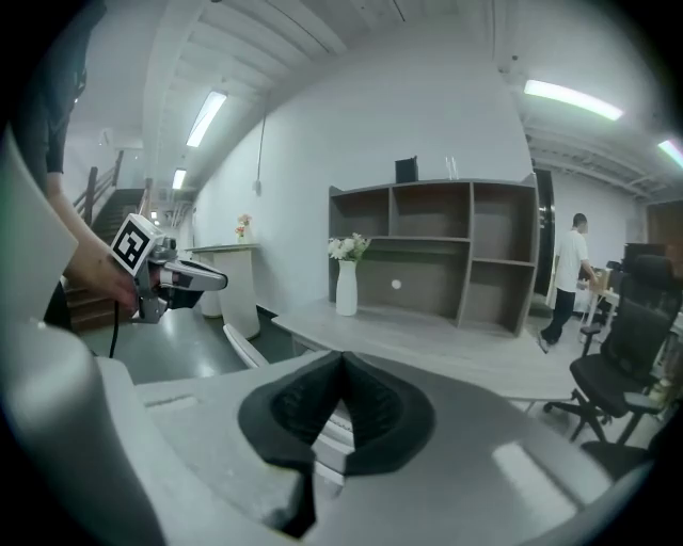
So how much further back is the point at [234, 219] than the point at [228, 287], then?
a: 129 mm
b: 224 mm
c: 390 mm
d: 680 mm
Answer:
d: 680 mm
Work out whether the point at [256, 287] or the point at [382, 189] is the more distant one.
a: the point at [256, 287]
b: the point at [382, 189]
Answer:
a: the point at [256, 287]
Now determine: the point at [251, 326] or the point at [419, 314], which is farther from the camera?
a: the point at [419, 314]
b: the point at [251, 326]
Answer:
b: the point at [251, 326]
